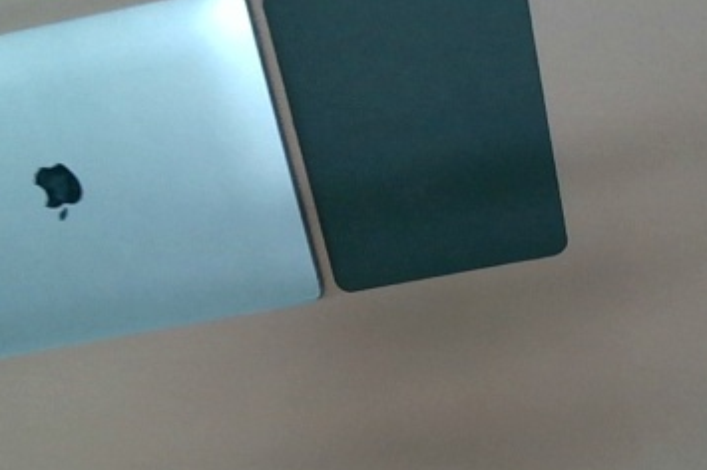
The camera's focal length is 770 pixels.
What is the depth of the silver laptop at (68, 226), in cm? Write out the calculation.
Actual span ≈ 20.9 cm
Endpoints: (27, 31), (92, 336)
Span in pixels = √((92 − 27)² + (336 − 31)²) = 312 px
Depth = focal length × actual span ÷ span in pixels = 770 × 20.9 ÷ 312 = 51.6 cm
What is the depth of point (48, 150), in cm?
50.1
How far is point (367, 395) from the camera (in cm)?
56.7
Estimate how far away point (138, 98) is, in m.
0.489
